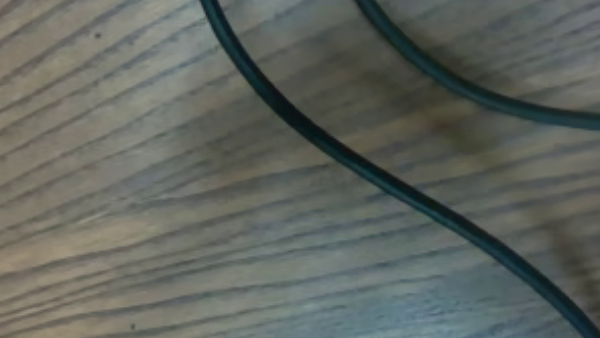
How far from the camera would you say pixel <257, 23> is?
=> 20.2 centimetres.
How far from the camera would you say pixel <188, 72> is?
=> 20.8 centimetres.
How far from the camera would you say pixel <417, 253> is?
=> 21.5 centimetres.
